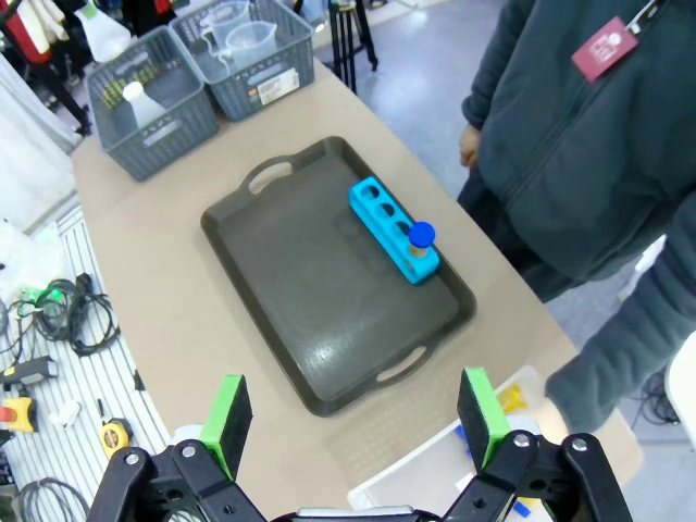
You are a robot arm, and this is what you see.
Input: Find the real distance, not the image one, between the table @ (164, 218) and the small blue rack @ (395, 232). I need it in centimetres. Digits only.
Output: 41.8
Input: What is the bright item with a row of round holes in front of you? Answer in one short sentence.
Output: It is a blue rack for holding tubes or vials.
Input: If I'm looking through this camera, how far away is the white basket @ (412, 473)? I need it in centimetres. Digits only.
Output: 50.0
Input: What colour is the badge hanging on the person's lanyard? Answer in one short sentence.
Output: The badge is a pinkish red.
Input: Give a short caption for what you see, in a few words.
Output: Tray with a tube rack on a table
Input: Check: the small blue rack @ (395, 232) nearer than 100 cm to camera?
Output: yes
